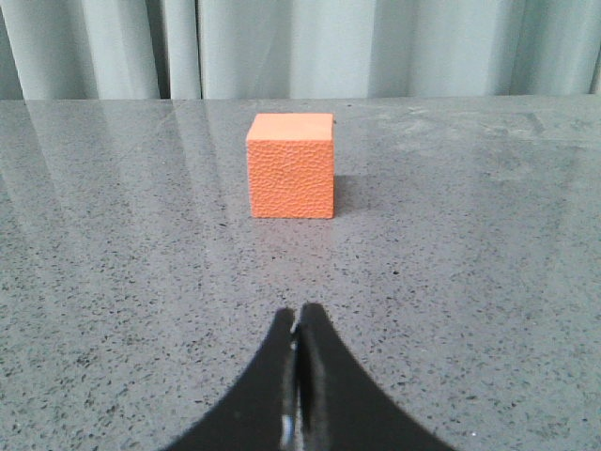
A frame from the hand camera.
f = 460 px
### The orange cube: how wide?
Approx. 2.3 in.

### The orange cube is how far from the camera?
Approx. 12.4 in.

